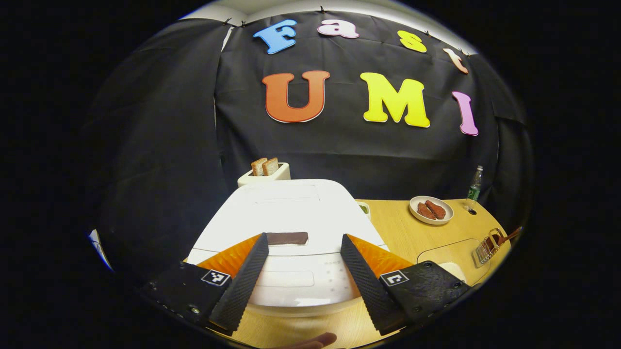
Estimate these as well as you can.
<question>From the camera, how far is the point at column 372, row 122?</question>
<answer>61.5 centimeters</answer>
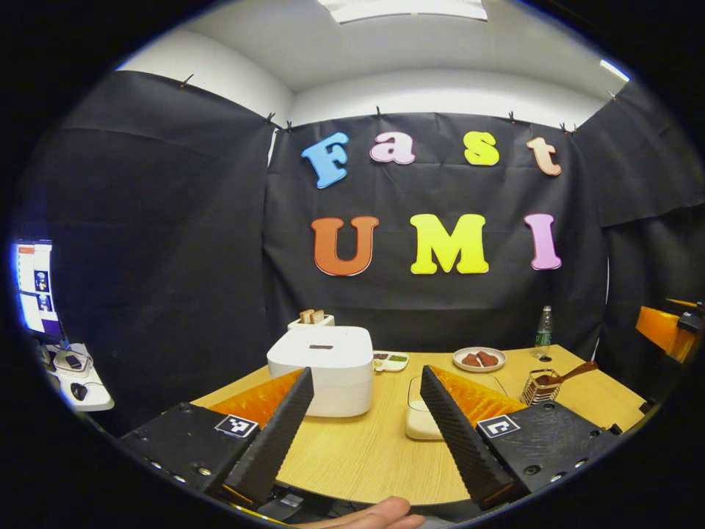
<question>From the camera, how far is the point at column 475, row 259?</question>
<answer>95.1 centimeters</answer>
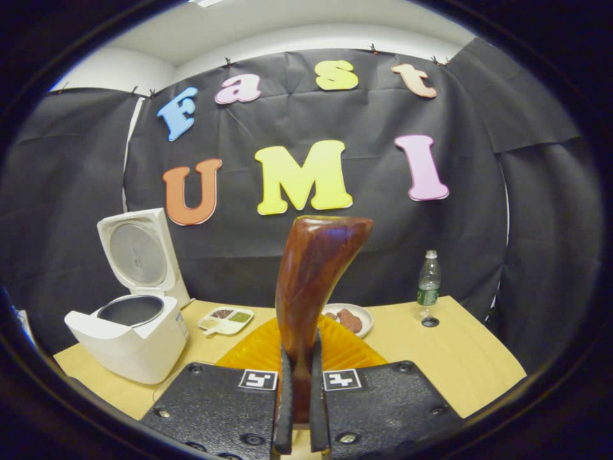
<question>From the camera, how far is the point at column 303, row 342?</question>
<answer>8.4 centimeters</answer>
